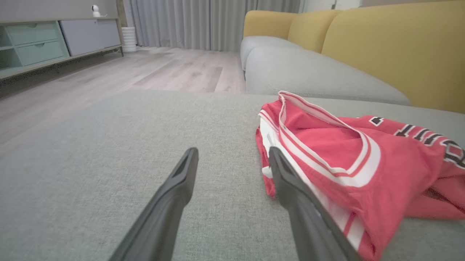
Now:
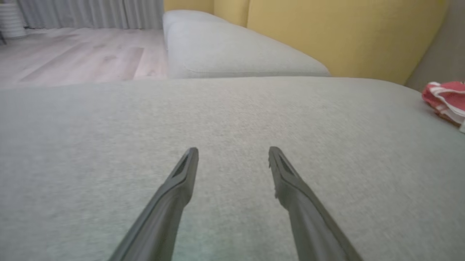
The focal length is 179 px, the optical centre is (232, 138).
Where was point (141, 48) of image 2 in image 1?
[221, 67]
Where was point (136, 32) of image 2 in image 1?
[216, 53]
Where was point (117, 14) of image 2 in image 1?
[203, 38]
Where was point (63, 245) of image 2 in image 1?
[246, 169]
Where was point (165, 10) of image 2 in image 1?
[245, 35]
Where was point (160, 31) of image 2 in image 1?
[236, 53]
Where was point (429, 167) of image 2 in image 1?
out of view
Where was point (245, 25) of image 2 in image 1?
[320, 51]
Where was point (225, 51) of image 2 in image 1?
[306, 75]
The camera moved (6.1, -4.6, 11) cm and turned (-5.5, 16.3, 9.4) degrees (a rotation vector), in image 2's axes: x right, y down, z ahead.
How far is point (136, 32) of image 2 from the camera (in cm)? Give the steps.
Match in image 1: (216, 53)
Lens distortion: small
Without the rotation = (216, 53) rotated by (5.5, -16.3, -9.4) degrees = (142, 31)
Disparity in x = 142 − 136 = 6 px, too small to triangulate
Estimated depth ≈ 258.7 cm
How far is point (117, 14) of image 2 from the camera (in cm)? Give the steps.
Match in image 1: (203, 38)
Lens distortion: too large to triangulate
Estimated depth ≈ 262.1 cm
